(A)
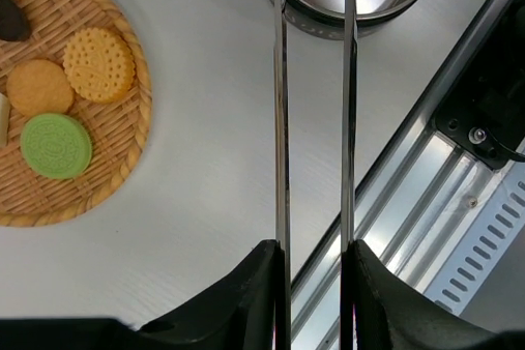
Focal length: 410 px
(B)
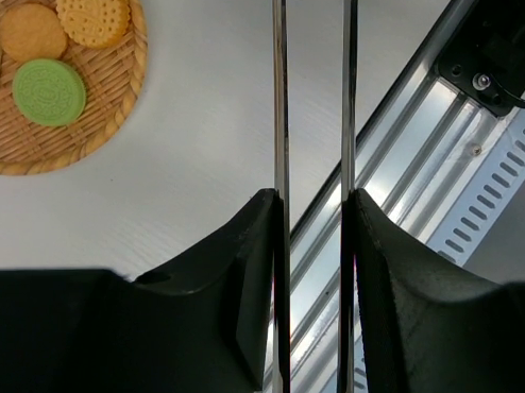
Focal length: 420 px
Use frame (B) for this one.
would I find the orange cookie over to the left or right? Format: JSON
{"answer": "left"}
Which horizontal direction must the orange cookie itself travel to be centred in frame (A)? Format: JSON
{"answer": "right"}
